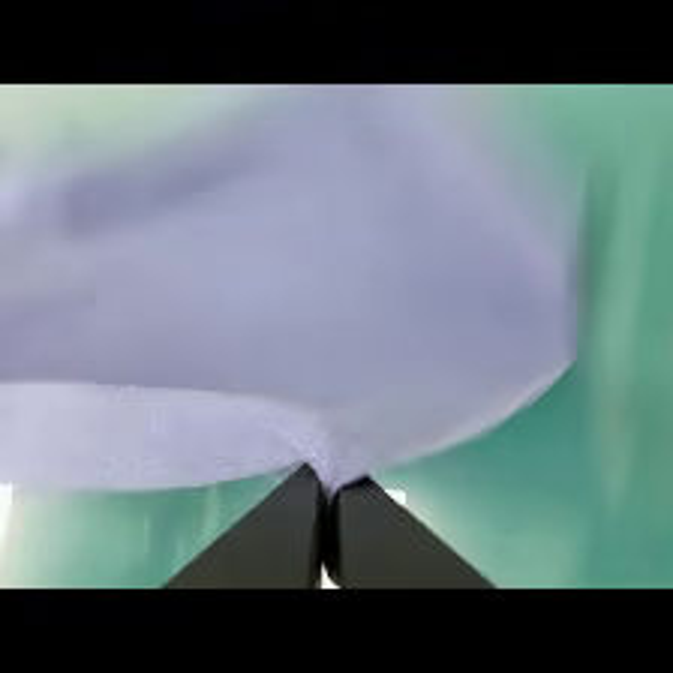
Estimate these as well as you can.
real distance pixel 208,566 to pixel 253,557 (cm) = 0.8
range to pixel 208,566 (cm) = 11.1
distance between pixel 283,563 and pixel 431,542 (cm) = 2.7
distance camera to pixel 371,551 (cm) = 11.7
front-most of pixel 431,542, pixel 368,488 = pixel 431,542
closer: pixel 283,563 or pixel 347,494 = pixel 283,563
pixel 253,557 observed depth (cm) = 11.4
